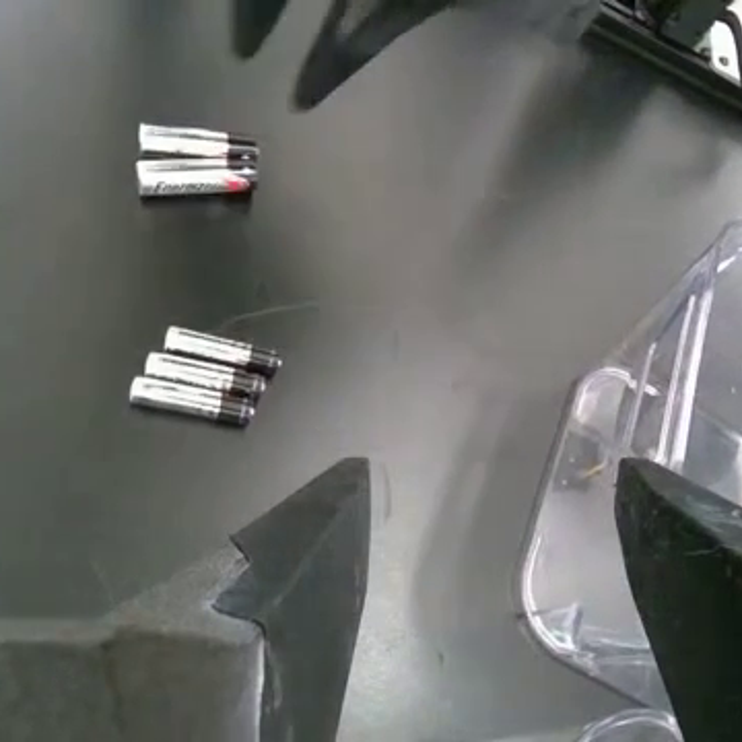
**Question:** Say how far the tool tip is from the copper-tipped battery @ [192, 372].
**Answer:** 180 mm from the fingertips.

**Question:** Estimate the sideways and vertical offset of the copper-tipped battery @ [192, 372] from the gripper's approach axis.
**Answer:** The gripper should go 102 mm left and 34 mm down.

